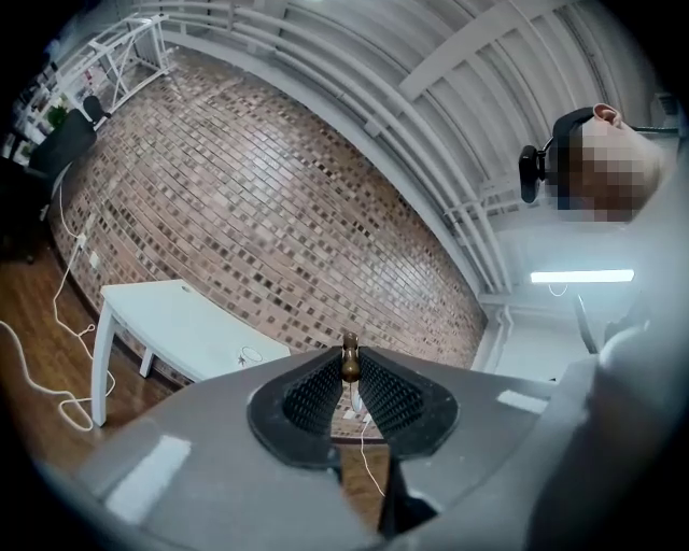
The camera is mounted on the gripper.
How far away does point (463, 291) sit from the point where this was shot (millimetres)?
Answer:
1984 millimetres
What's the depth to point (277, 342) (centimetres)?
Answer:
95.1 centimetres
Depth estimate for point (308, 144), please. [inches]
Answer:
41.1 inches
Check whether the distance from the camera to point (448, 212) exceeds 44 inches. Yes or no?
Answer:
yes
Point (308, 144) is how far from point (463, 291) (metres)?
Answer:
2.493 metres
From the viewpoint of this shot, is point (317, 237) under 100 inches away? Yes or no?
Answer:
yes
